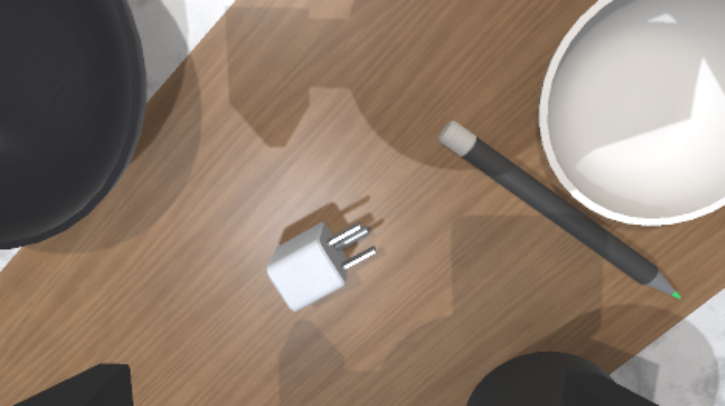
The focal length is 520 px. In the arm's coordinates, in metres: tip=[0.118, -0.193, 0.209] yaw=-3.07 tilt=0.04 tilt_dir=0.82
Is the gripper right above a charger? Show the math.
Charger: pixel (314, 264)
Going straight down, the gripper lands at: (356, 236)
Offset right in the picture ≈ -0.017 m
Offset up in the picture ≈ -0.007 m
Picture right, in the arm's axes = (cos(yaw), sin(yaw)) = (cos(-3.07), sin(-3.07)) = (-0.997, -0.072)
Picture up, in the arm's axes = (-sin(yaw), cos(yaw)) = (0.072, -0.997)
Move = offset right × picture right + offset up × picture up = -0.017 × (-0.997, -0.072) + (-0.007) × (0.072, -0.997) = (0.016, 0.008) m
Goal = tip + move = (0.118, -0.193) + (0.016, 0.008) = (0.134, -0.185) m
Length of the move = √(0.016² + 0.008²) = 0.018 m
Lined up (within 0.02 m)? 0.018 < 0.02, so yes
